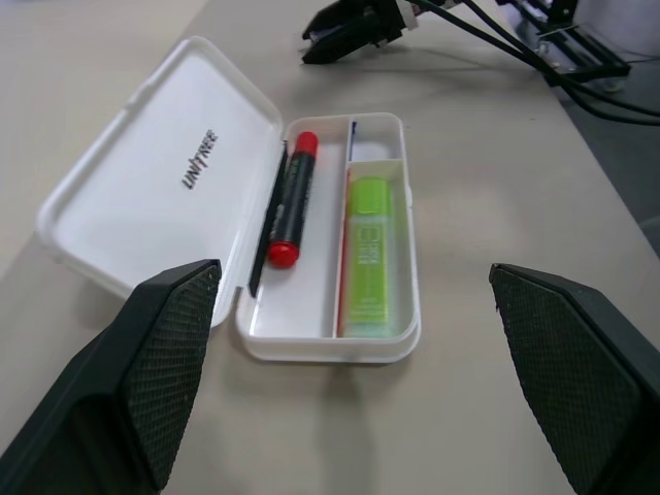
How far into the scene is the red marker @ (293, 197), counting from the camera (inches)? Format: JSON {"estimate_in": 9.7}
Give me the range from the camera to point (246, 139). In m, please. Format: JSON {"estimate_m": 0.267}
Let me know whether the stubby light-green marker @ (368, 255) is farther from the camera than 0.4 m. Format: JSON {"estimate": false}
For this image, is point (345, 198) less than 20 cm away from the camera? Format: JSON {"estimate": false}
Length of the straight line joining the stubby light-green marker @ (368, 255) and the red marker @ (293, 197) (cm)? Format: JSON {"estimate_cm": 6.2}
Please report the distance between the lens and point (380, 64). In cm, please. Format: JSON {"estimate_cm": 40.2}
